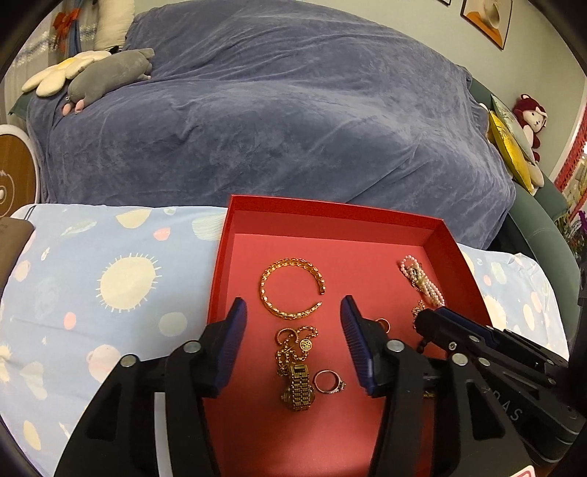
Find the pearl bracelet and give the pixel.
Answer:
(422, 281)

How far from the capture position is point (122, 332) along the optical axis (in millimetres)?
136

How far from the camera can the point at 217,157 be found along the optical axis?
0.577 meters

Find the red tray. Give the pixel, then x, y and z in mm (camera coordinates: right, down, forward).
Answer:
[331,210], at (35, -34, 213)

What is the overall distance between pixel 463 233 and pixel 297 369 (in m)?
0.932

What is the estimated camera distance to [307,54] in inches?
27.13

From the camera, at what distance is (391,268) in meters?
0.231

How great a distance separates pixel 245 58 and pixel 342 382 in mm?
1044

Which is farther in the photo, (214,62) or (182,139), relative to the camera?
(214,62)

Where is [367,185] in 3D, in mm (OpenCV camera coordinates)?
(218, -186, 645)

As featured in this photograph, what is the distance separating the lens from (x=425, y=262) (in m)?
0.244

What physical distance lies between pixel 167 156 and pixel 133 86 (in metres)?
0.447

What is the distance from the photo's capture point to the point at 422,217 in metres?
0.225

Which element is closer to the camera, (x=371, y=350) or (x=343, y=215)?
(x=371, y=350)

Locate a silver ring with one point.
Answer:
(328, 381)

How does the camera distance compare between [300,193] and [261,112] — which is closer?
[261,112]

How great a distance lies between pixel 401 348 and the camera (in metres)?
0.073

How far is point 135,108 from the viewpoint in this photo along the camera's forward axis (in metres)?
0.465

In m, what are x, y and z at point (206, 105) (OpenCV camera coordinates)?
(-0.248, -0.395, 0.510)

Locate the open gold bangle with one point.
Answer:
[291,287]

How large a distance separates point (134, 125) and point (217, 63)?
1.586 ft
